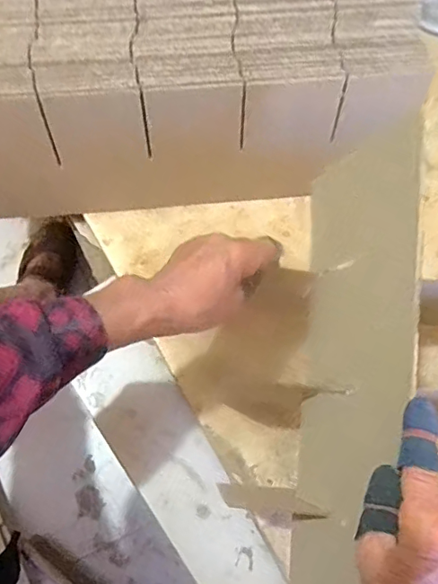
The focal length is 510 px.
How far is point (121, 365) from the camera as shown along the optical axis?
1.909 feet

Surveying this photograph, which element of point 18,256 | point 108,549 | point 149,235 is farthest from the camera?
point 18,256

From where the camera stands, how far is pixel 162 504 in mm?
526

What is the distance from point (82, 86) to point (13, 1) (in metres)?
0.13

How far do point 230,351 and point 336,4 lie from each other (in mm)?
367

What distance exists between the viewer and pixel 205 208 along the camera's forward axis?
649mm

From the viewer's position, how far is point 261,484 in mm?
520

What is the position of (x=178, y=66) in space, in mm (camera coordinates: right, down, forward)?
(-41, -214, 536)

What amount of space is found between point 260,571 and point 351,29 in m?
0.56

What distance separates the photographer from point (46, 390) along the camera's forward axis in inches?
13.74

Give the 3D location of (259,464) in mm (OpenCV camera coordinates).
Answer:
(44, 187, 525)

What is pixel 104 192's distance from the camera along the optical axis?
2.041ft

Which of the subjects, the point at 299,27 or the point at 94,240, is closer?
the point at 299,27

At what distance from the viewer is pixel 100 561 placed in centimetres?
70.8

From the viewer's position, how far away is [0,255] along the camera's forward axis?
2.983ft

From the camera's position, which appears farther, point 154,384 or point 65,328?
point 154,384

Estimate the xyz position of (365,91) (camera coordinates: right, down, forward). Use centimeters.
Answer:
(14.4, -19.3, 54.8)

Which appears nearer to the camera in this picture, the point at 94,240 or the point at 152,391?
the point at 152,391

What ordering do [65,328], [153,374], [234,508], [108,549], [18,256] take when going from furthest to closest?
[18,256]
[108,549]
[153,374]
[234,508]
[65,328]

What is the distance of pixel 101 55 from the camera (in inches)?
21.24

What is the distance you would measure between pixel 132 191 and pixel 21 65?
16.6 cm

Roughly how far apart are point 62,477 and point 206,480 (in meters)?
0.36

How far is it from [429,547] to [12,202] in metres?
0.56
